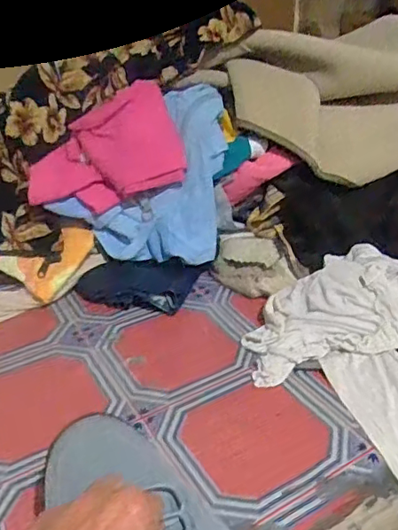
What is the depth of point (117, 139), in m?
0.665
